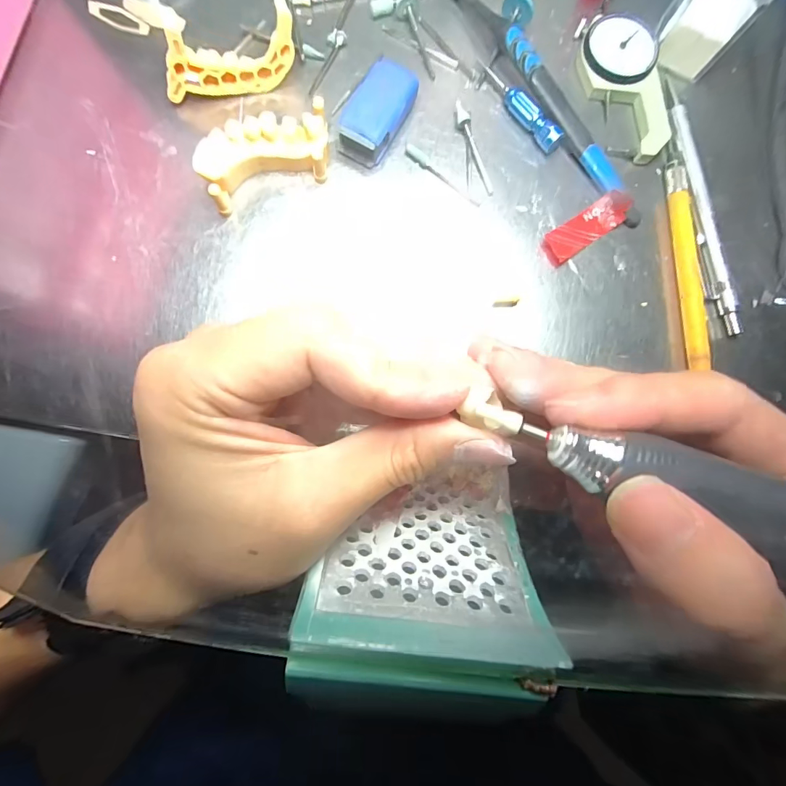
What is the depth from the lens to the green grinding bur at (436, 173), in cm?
20.2
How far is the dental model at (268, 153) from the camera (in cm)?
18.9
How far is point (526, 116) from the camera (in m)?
0.20
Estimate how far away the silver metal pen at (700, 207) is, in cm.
20.5
